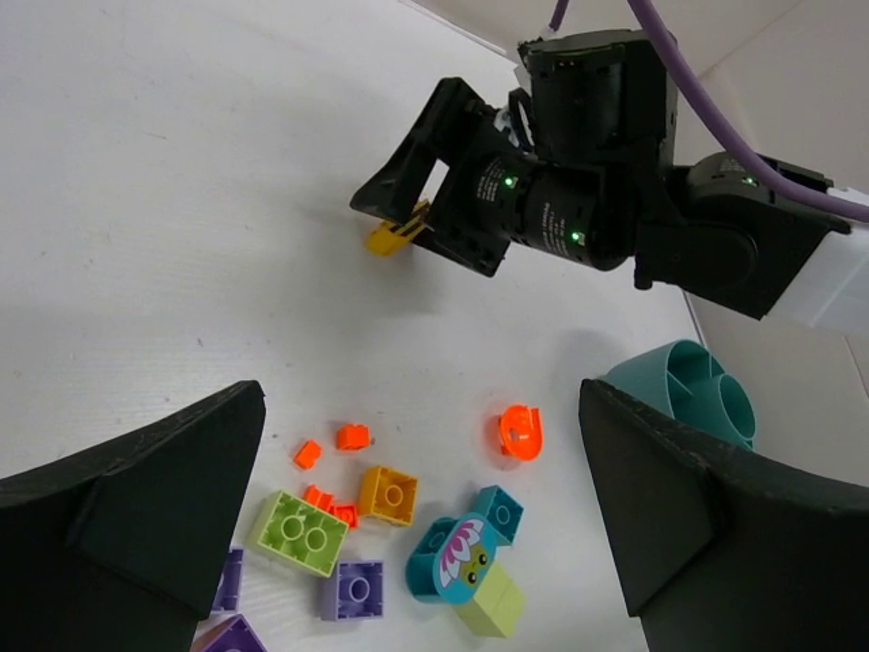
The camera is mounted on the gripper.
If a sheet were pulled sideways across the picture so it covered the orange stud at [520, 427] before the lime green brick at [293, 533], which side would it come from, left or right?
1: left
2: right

2: right

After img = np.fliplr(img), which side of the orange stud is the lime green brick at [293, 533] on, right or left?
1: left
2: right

2: right

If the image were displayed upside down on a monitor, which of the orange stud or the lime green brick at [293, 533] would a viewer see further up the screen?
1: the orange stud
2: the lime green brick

2: the lime green brick

